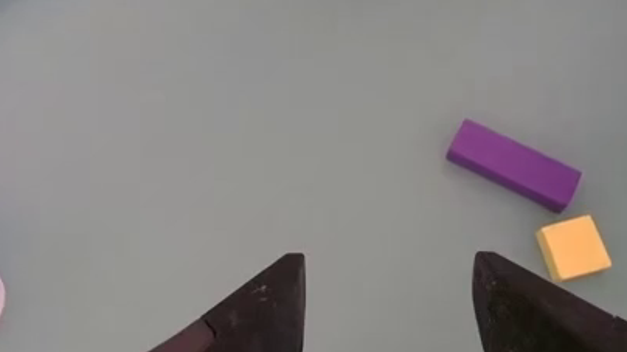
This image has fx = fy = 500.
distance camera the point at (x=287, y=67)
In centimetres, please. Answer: 34.6
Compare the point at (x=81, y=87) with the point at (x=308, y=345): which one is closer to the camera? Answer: point at (x=308, y=345)
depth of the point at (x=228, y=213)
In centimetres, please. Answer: 31.3
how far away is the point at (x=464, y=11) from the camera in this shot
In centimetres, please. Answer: 34.7
